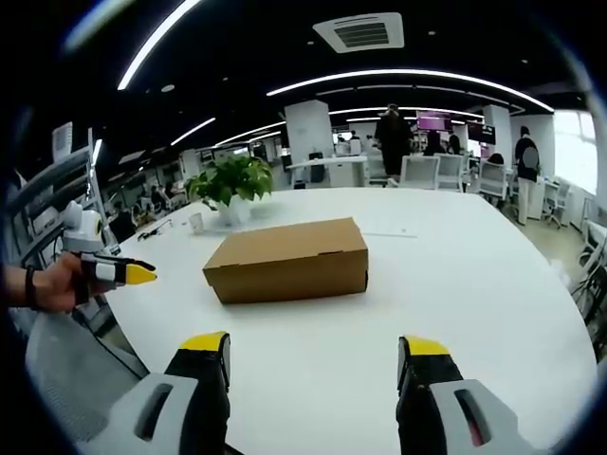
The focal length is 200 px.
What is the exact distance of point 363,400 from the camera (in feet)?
0.577

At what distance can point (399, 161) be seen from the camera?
242.6 cm

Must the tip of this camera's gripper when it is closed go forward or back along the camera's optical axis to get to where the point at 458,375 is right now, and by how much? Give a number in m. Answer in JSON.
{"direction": "back", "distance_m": 0.072}

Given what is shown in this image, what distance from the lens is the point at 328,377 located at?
21.4cm

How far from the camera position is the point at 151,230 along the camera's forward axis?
1116 millimetres

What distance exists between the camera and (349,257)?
0.312 meters

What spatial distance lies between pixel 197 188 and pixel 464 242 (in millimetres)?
933

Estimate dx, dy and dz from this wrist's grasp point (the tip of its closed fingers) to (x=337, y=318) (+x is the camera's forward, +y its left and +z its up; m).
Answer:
(0.180, -0.028, -0.065)

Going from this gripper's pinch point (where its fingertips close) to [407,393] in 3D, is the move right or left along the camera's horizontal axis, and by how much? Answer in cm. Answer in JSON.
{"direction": "right", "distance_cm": 3.1}

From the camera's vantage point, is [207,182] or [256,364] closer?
[256,364]

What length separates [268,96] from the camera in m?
3.695

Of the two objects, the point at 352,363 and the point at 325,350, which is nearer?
the point at 352,363

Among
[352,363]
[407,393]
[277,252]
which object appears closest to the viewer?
[407,393]

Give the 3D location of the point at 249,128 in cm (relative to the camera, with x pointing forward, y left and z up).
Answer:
(502.1, 186.0, 341.1)

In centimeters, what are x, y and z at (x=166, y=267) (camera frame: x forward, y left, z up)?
(55.4, 50.3, -8.2)

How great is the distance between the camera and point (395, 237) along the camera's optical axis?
0.520 m

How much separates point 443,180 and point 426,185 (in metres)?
0.492

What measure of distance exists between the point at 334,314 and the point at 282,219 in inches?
21.09

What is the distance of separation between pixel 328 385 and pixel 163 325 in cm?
35.3

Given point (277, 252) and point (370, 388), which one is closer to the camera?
point (370, 388)

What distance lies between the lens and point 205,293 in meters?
0.407

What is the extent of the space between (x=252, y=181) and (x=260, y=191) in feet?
0.223

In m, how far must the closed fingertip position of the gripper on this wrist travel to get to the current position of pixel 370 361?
0.153

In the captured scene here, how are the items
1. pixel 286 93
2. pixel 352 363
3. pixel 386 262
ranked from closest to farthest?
pixel 352 363
pixel 386 262
pixel 286 93

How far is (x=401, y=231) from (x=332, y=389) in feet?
1.550

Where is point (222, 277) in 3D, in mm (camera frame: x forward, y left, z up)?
(331, 162, -60)

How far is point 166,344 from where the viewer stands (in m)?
0.269
